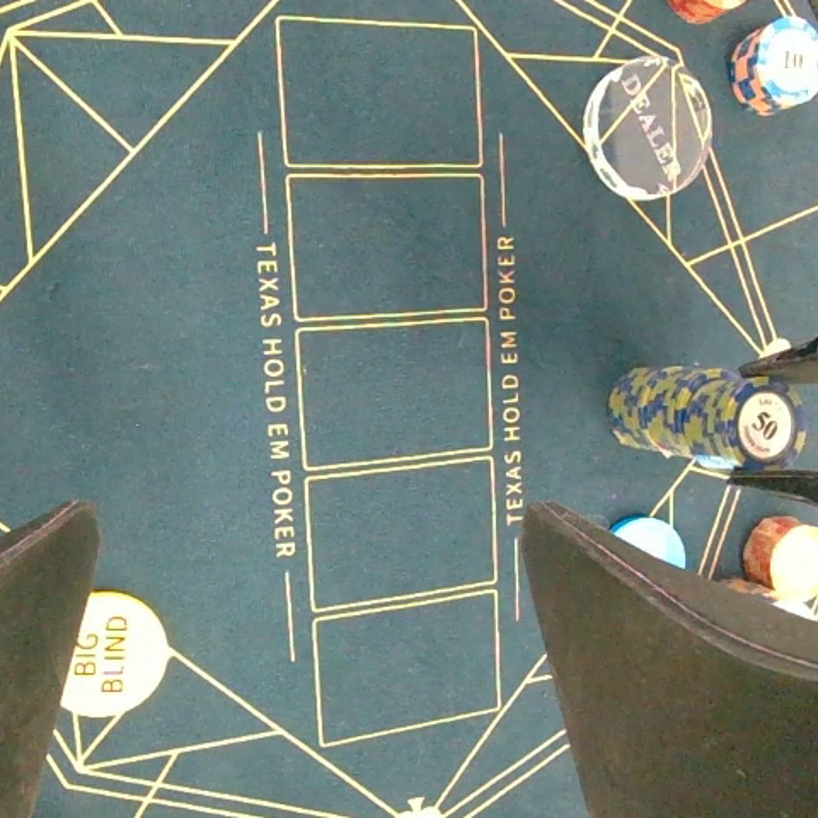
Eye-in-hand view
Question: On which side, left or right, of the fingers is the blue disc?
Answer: right

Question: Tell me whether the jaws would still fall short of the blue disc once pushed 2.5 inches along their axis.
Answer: Yes.

